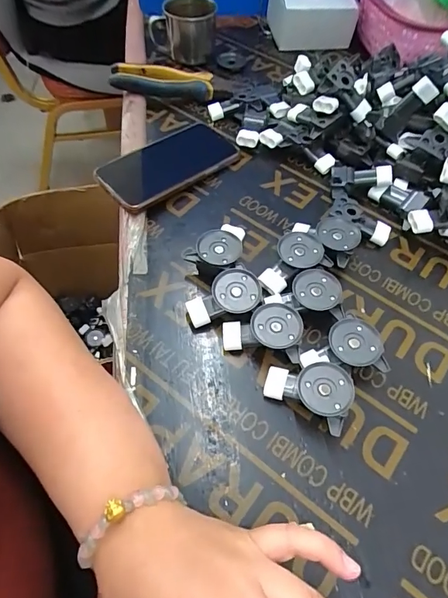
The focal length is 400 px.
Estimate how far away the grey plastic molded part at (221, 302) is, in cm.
36.5
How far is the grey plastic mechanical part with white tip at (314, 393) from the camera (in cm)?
32.3
